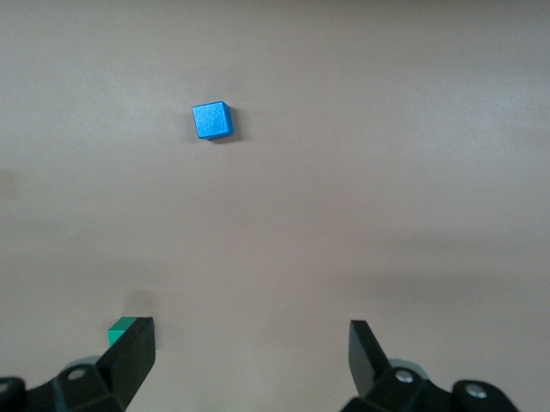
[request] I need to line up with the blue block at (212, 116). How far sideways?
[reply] 8.4 cm left
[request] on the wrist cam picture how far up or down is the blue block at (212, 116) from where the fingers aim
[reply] 15.8 cm up
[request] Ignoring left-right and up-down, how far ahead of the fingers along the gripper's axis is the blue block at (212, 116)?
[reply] 36.3 cm
